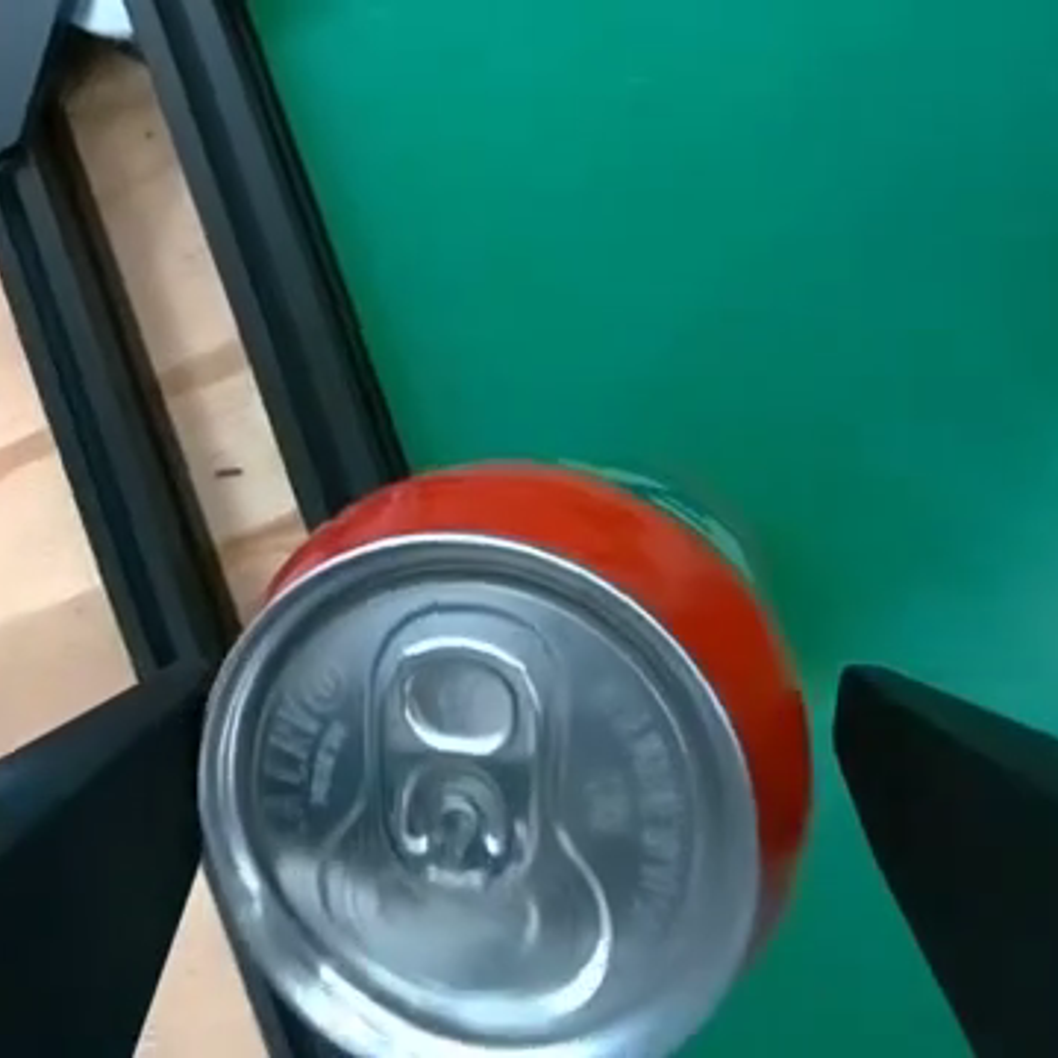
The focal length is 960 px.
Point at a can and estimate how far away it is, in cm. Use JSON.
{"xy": [506, 792], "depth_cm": 8.3}
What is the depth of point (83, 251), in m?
0.216
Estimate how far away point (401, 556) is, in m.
0.083
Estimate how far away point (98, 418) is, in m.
0.215
